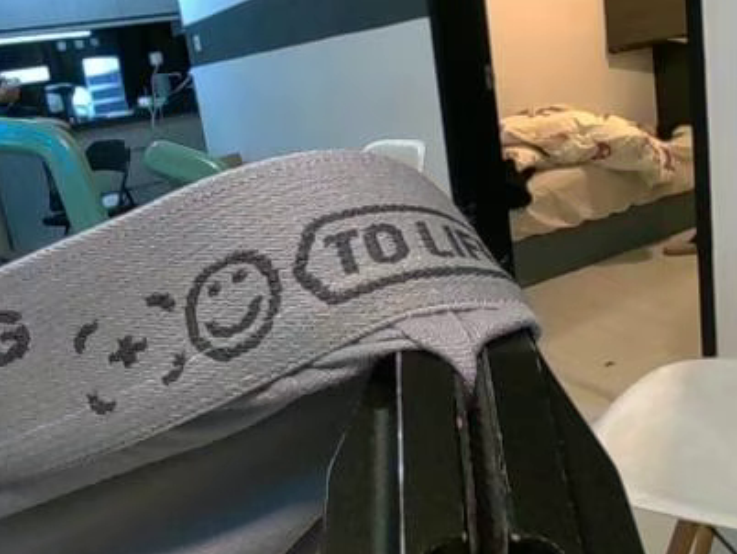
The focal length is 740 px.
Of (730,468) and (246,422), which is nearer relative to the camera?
(246,422)

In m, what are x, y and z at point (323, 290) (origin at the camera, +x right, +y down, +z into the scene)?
(-0.006, 0.002, 0.094)

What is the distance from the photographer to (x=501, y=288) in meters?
0.10

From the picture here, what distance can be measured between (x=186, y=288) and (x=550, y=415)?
0.188 feet

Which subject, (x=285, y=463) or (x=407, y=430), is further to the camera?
(x=285, y=463)

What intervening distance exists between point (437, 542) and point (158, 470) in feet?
0.18

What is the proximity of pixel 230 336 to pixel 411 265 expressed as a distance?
0.03m

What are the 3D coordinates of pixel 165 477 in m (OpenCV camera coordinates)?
(-0.029, 0.029, 0.112)

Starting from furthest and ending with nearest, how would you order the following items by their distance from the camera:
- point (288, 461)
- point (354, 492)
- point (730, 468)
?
point (730, 468), point (288, 461), point (354, 492)

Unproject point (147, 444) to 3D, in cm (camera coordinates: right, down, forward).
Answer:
(-3.3, 2.5, 11.4)

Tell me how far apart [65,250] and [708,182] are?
1148mm

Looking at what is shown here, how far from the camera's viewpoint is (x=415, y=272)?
3.69 inches

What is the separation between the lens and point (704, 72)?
105.6 cm

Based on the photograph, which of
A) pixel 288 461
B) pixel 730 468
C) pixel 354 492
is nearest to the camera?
pixel 354 492

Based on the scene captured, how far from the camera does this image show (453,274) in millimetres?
96

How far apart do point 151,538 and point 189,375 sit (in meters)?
0.03

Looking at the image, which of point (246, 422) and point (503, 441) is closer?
point (503, 441)

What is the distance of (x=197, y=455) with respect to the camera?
0.11m

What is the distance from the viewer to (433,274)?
0.309ft

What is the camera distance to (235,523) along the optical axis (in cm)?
11.2

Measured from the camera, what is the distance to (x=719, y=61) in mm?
1034

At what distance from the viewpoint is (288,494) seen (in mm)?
110
